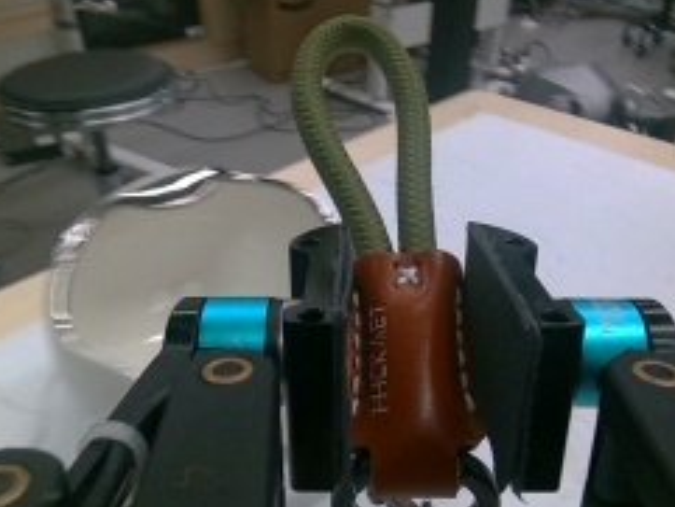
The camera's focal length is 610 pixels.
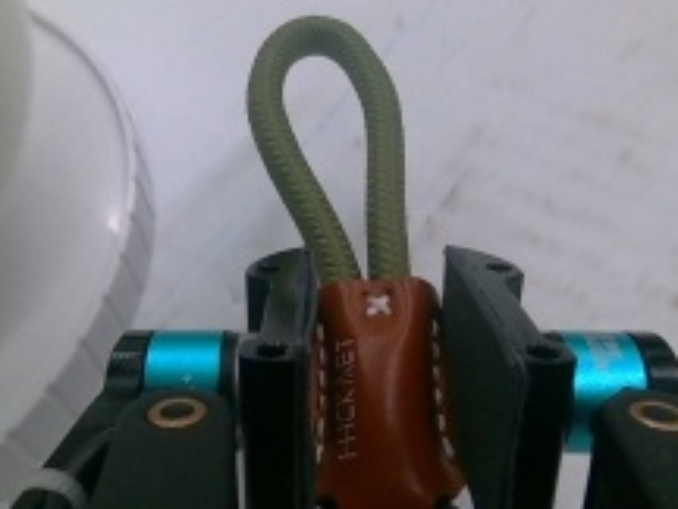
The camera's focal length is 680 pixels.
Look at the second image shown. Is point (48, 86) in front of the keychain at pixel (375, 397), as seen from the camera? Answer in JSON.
{"value": false}

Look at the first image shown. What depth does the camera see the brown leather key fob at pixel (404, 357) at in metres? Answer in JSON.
{"value_m": 0.095}

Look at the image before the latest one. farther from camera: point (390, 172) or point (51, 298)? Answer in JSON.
{"value": "point (390, 172)"}

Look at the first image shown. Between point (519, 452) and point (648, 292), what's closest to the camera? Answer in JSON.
{"value": "point (519, 452)"}

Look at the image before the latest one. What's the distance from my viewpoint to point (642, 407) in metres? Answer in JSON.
{"value_m": 0.064}

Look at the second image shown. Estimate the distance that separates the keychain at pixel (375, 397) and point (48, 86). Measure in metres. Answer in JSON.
{"value_m": 0.121}

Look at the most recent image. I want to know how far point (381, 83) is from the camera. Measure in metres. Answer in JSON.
{"value_m": 0.123}

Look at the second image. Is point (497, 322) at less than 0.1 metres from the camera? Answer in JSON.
{"value": true}

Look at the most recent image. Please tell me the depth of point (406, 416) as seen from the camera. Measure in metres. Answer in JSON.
{"value_m": 0.093}

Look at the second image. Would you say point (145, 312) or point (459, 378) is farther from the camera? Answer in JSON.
{"value": "point (145, 312)"}

